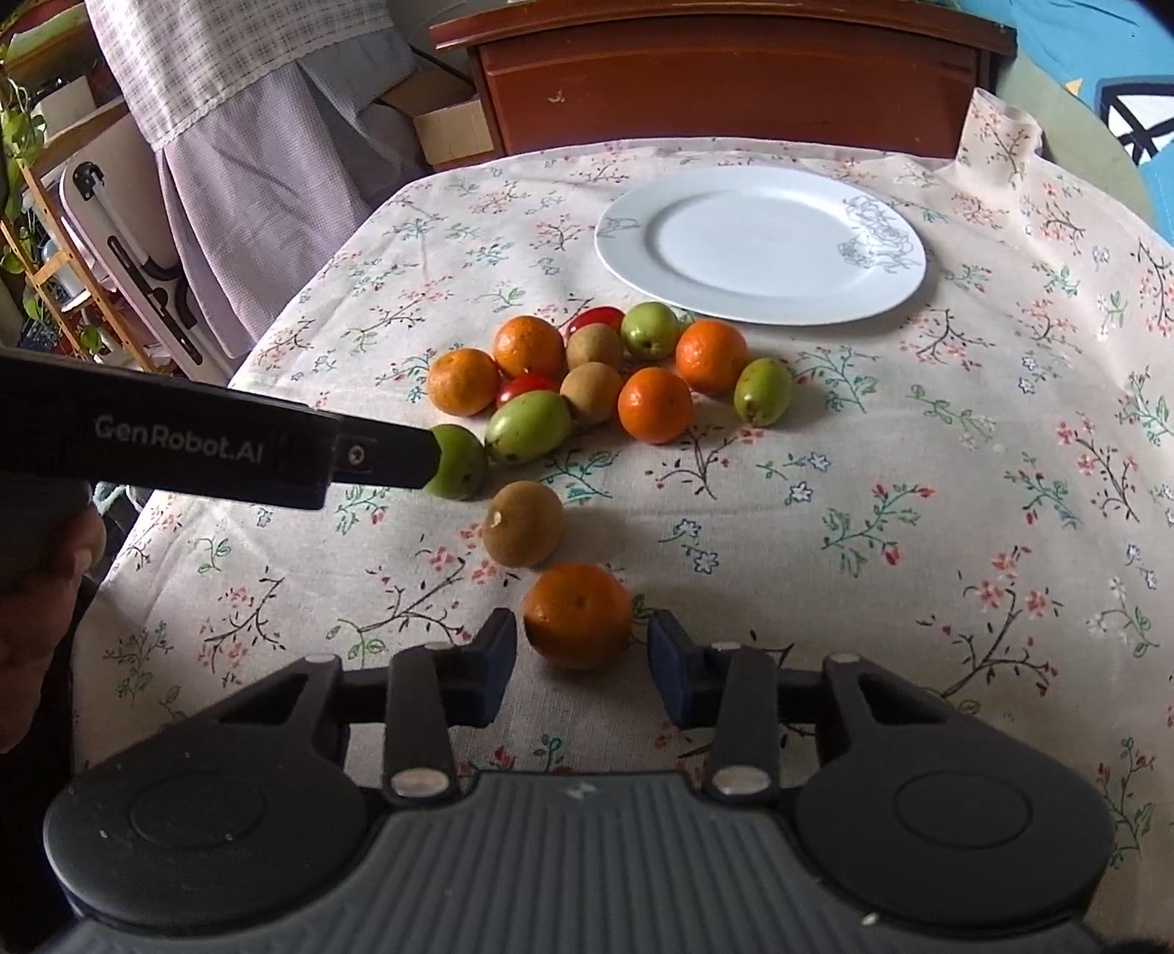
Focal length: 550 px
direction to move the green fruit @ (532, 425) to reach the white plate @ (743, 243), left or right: right
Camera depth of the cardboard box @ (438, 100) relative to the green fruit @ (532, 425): farther.
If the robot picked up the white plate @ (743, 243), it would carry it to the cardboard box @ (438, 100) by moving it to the left in the frame.
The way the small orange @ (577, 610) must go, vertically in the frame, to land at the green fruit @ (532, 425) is up.
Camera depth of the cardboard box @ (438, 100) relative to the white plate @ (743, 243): farther.
